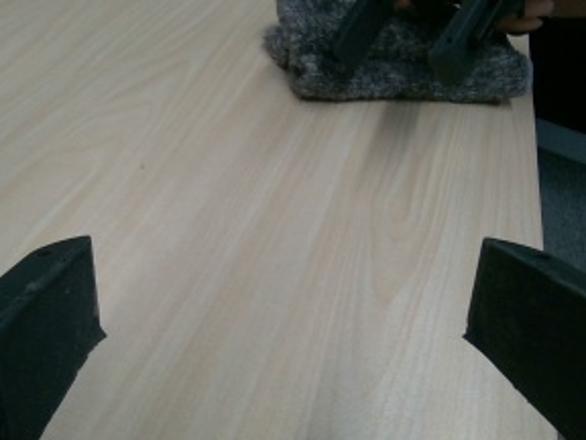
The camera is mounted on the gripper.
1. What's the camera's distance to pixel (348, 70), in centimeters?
27.5 cm.
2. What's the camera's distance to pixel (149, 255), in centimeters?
19.5 cm.
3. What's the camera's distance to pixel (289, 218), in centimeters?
22.2 cm.
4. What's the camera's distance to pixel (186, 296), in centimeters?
18.4 cm.
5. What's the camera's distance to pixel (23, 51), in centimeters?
29.6 cm.
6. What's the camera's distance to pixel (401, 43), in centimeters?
29.8 cm.
